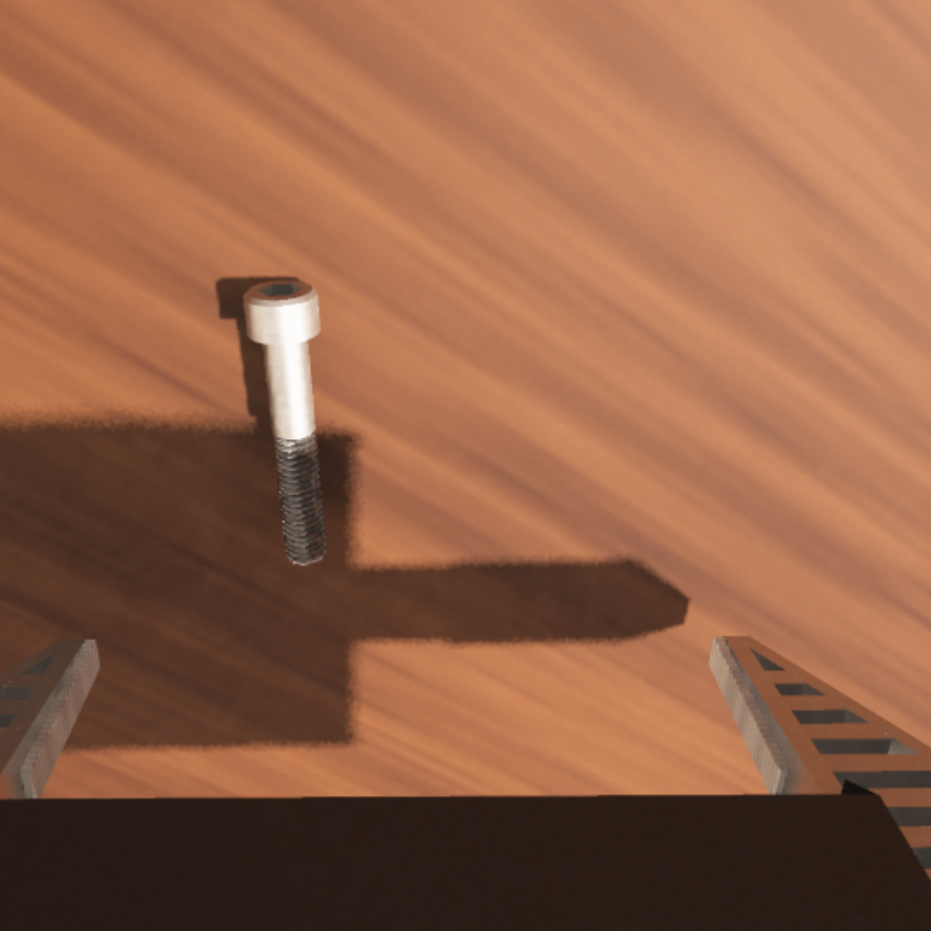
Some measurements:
<question>Next target the bolt located at (292, 406): what gripper-frame move gets the fingertips there?</question>
<answer>1.5 cm left / 4.1 cm up / 0.1 cm back</answer>
<question>Next target point (681, 654): what gripper-frame move gets the fingertips there?</question>
<answer>4.6 cm right / 0.9 cm down / 1.0 cm forward</answer>
<question>Next target point (640, 187): what gripper-frame move gets the fingertips there?</question>
<answer>3.0 cm right / 6.7 cm up / 0.6 cm forward</answer>
